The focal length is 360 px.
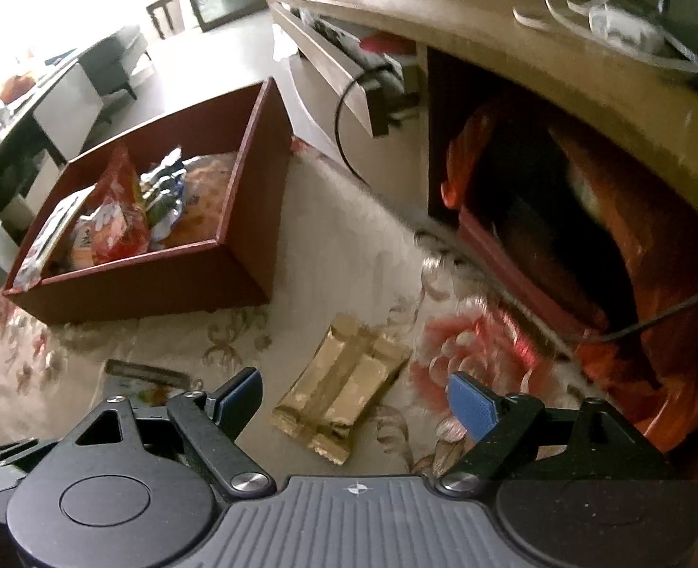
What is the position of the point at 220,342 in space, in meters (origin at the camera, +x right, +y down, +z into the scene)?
(-0.086, 0.038, 0.225)

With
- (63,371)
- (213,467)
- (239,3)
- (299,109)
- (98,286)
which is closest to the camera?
(213,467)

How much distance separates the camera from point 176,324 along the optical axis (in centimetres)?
24.0

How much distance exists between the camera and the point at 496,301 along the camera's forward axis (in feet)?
0.663

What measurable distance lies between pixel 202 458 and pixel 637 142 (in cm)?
19.3

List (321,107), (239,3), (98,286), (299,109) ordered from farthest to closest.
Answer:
(239,3), (299,109), (321,107), (98,286)

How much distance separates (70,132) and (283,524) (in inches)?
57.18

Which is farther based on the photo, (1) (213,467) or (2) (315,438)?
(2) (315,438)

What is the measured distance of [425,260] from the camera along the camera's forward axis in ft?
0.740

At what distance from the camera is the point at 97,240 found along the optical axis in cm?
21.9

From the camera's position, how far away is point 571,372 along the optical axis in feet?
0.563

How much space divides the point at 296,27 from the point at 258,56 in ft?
3.412

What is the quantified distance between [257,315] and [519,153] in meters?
0.261

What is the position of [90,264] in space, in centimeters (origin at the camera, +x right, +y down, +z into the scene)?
(-20.8, -1.7, 23.3)

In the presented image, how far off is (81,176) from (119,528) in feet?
1.427

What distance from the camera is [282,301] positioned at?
232 mm

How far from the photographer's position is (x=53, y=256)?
231 millimetres

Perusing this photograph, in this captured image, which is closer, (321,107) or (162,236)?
(162,236)

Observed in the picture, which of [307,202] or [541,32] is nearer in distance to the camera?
[541,32]

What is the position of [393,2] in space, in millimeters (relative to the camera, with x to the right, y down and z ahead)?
(36, -242, 235)

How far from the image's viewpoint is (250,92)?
271 millimetres

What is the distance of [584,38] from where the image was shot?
0.518 feet

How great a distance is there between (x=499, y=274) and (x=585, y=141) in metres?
0.174
